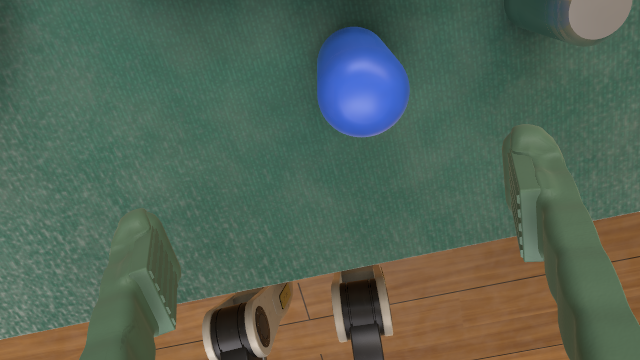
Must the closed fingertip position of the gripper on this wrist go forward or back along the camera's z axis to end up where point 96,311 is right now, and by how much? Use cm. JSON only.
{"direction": "back", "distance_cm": 4.7}

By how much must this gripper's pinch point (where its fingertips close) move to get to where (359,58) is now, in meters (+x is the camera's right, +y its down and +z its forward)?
(0.017, -0.077, 0.083)

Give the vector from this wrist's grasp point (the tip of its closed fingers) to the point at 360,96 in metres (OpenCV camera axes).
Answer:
(0.018, -0.056, 0.087)

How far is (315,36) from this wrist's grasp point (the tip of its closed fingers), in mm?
205

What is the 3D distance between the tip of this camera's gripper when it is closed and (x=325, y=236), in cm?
24.5

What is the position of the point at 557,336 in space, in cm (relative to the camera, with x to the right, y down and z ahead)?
(72.8, 47.9, 143.9)

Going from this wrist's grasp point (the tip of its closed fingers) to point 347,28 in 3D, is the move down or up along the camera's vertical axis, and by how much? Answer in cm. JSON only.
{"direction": "up", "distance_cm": 11.8}

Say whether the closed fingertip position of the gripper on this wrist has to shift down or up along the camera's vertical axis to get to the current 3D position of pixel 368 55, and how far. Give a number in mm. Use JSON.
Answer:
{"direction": "up", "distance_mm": 78}

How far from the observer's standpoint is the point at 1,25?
34.1 centimetres

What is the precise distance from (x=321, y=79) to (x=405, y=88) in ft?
0.159

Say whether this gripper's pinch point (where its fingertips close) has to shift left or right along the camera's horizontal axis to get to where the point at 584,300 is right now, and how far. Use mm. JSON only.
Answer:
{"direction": "right", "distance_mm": 48}

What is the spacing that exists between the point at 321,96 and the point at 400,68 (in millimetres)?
47

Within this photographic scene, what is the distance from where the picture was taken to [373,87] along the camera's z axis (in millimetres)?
261

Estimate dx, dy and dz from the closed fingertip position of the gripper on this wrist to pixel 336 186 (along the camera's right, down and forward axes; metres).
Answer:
(0.010, -0.004, 0.221)

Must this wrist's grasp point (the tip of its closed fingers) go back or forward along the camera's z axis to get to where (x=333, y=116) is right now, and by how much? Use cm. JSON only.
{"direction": "forward", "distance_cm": 9.6}

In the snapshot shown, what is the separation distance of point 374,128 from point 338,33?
94mm

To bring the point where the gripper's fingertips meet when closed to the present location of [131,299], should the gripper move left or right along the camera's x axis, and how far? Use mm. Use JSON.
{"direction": "left", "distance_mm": 58}

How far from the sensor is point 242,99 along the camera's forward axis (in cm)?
36.5

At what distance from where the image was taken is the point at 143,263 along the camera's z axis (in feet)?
0.473

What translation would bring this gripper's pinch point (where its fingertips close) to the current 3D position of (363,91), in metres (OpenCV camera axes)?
(0.020, -0.059, 0.085)
